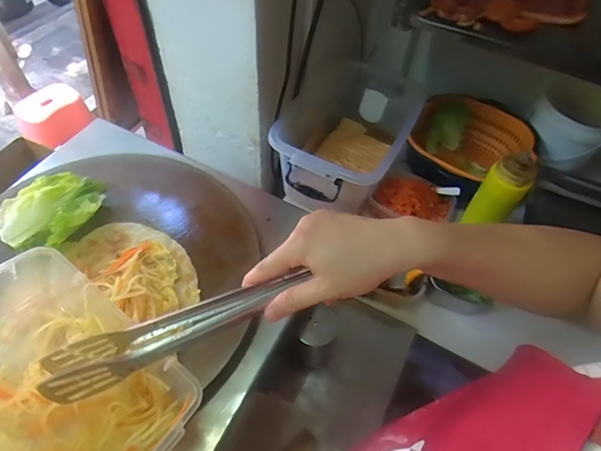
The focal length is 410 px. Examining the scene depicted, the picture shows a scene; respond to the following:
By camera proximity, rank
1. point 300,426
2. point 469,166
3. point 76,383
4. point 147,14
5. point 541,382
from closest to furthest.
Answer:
point 541,382 → point 76,383 → point 300,426 → point 147,14 → point 469,166

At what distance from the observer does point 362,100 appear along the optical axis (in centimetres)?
94.3

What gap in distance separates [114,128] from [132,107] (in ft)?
1.012

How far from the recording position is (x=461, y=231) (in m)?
0.335

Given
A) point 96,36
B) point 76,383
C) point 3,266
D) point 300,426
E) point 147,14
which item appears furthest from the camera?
point 96,36

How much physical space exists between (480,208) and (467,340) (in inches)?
8.94

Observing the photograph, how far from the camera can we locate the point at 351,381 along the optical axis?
24.88 inches

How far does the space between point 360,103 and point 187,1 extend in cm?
44.2

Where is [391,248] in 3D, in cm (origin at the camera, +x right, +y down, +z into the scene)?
(6.8, 1.7, 30.8)

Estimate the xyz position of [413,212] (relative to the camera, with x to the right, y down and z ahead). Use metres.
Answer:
(0.219, -0.025, 0.801)

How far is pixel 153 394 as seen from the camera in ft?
1.252

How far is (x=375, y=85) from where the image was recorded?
2.954ft

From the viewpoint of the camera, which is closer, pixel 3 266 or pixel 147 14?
pixel 3 266

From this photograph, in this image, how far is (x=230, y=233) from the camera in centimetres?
55.3

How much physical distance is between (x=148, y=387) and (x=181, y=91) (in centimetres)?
60.7

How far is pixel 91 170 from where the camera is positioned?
606 mm

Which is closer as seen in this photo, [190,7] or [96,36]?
[190,7]

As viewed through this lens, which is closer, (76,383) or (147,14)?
(76,383)

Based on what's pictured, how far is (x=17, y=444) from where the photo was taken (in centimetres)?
32.4

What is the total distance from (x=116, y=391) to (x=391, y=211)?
0.592m

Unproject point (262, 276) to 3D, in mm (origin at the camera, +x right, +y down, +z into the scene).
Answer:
(-32, 43, 347)

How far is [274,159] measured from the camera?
82.4 centimetres

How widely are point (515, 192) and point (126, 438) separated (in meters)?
0.622
